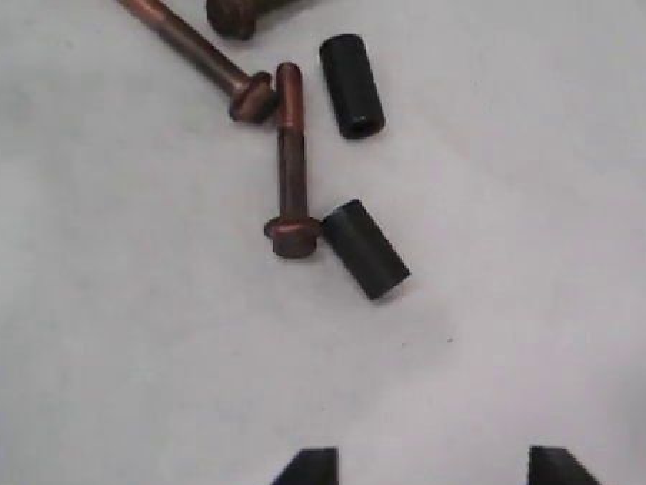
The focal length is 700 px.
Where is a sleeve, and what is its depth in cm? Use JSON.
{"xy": [365, 249], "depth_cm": 25.7}
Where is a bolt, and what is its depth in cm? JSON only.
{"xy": [292, 158], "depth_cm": 26.2}
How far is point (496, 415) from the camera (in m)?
0.274
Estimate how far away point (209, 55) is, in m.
0.262
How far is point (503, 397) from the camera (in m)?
0.277
